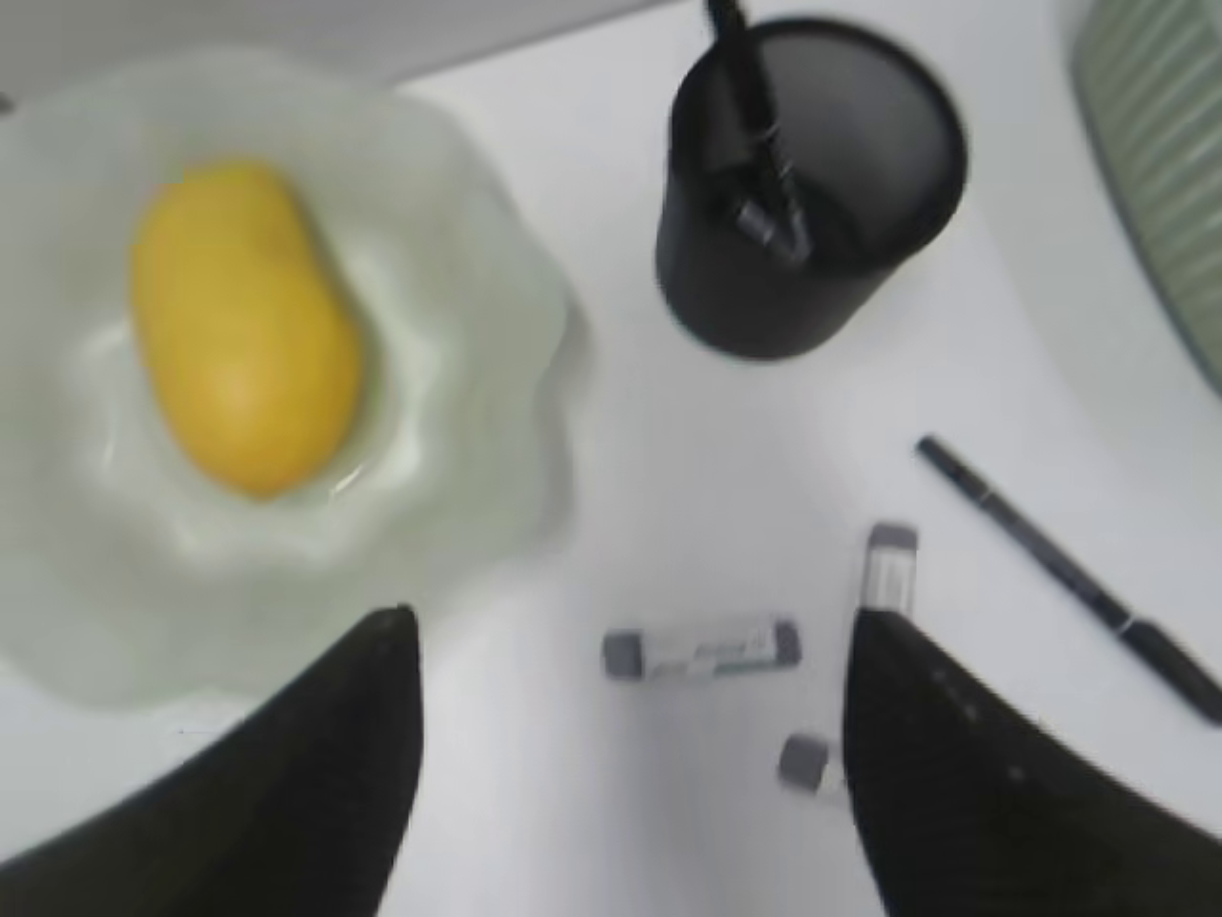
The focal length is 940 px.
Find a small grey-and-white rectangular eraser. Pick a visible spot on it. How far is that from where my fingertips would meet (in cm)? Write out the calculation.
Where the fingertips would meet: at (632, 701), depth ≈ 12.0 cm
Small grey-and-white rectangular eraser: at (701, 652), depth ≈ 31.8 cm
Forward = object depth − fingertip depth = 31.8 − 12.0 = 19.8 cm
Right of the fingertips ≈ 2.8 cm
Down from the fingertips ≈ 4.2 cm
Distance = √(forward² + right² + down²) = √(19.8² + 2.8² + 4.2²) = 20.4 cm
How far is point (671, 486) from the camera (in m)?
0.334
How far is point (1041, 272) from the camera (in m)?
0.357
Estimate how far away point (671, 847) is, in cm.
31.1
